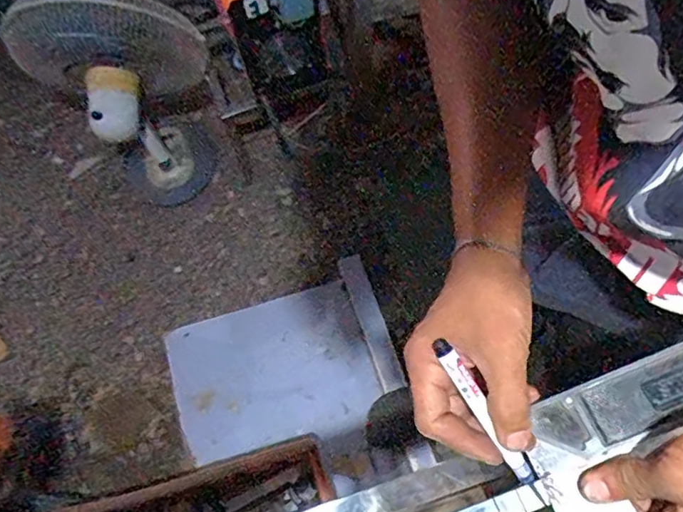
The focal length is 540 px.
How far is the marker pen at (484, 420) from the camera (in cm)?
33.5
